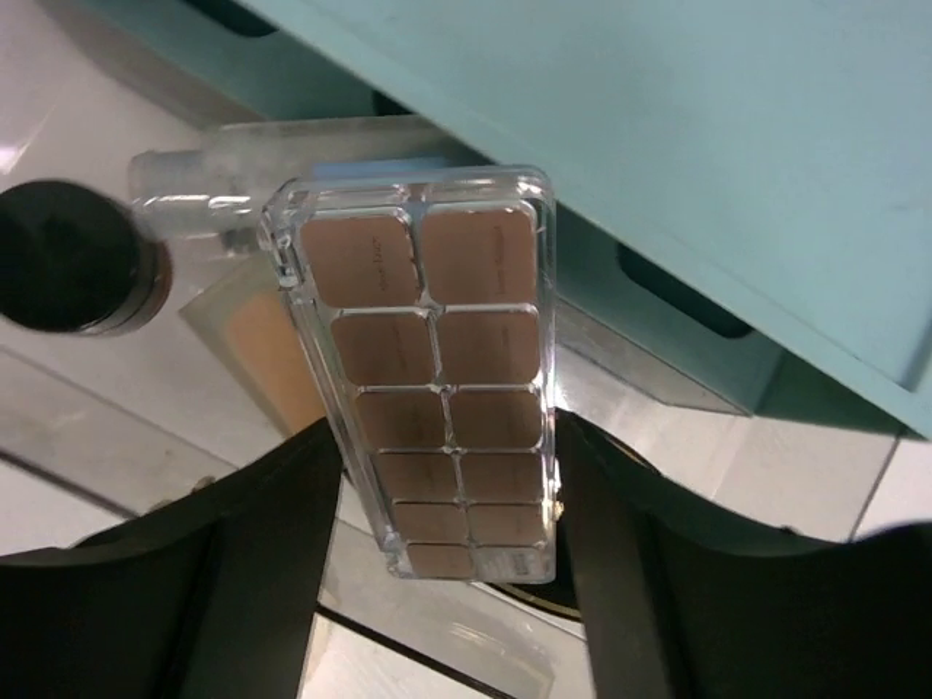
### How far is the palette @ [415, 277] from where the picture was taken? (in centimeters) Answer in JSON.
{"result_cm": 10.2}

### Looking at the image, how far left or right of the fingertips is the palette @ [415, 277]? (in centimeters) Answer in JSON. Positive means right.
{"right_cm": -0.4}

